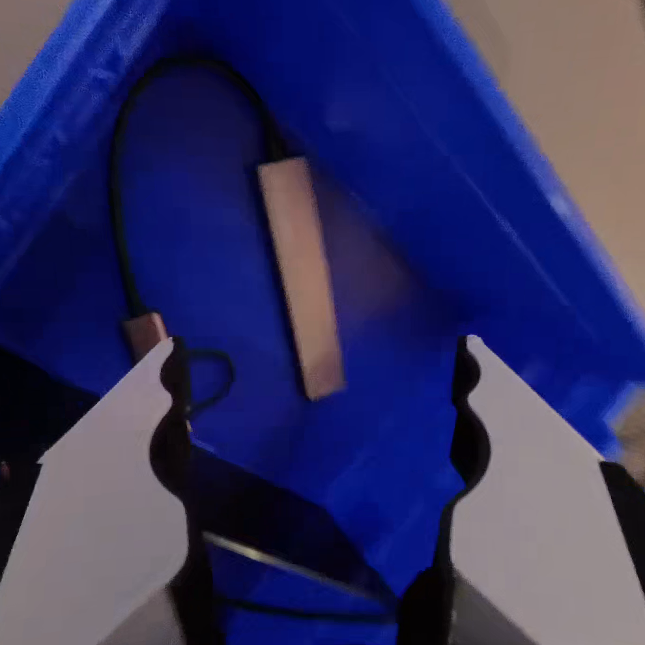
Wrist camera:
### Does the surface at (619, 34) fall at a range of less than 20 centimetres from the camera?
No

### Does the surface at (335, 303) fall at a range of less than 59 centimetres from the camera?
Yes

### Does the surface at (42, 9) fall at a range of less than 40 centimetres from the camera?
Yes

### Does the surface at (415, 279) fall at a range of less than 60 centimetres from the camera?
Yes

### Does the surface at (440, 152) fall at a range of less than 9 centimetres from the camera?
No

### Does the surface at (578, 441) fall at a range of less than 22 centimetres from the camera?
Yes

